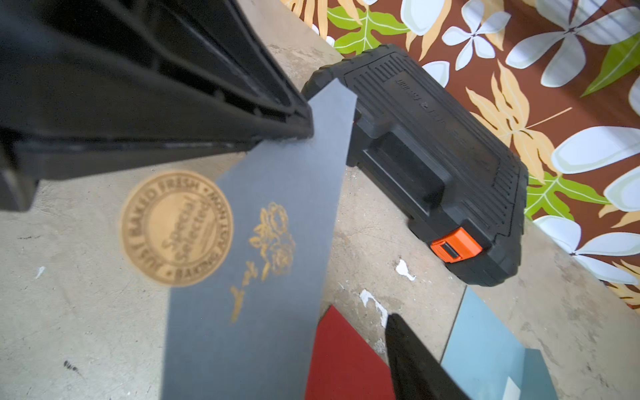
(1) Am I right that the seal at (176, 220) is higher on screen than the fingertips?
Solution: yes
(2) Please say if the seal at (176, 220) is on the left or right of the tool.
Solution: left
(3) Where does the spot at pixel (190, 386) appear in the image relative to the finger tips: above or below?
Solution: below
